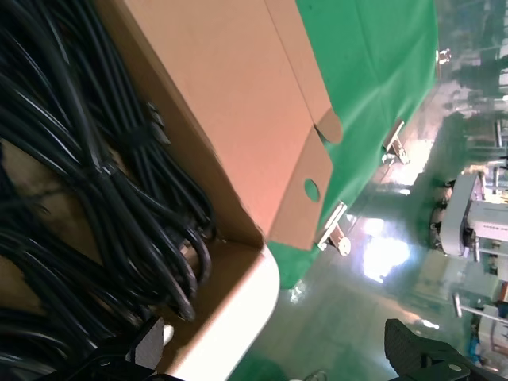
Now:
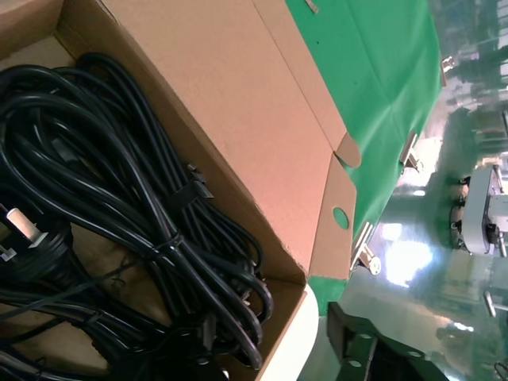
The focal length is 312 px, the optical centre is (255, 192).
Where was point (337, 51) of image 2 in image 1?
[330, 21]
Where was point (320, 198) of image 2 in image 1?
[291, 166]
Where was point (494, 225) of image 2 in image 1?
[471, 230]
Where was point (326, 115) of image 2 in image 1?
[310, 85]
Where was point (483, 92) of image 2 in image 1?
[480, 99]
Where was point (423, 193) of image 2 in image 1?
[408, 192]
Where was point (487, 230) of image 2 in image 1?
[464, 234]
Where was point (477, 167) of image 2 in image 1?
[463, 172]
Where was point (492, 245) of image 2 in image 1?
[467, 249]
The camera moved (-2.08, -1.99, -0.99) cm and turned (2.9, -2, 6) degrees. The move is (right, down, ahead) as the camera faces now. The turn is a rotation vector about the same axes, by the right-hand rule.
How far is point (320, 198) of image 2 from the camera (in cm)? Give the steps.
In image 1: (291, 166)
Lens distortion: small
Corrected for the turn = (291, 166) rotated by (-2.9, 2, -6) degrees = (300, 178)
Parallax in x = 300 - 320 = -20 px
Pixels from centre = 300 - 255 = 45 px
Depth = (focal length * move right - pixels from centre * move ahead) / parallax = (312 * (-2.08) - 45 * (-0.99)) / (-20) = (-648.96 - (-44.55)) / (-20) = -604.41 / (-20) = 30.2 cm
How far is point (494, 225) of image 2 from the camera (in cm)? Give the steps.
In image 1: (471, 230)
Lens distortion: small
Corrected for the turn = (471, 230) rotated by (-2.9, 2, -6) degrees = (493, 223)
Parallax in y = 223 - 225 = -2 px, too small to triangulate
Depth ~ 315.0 cm
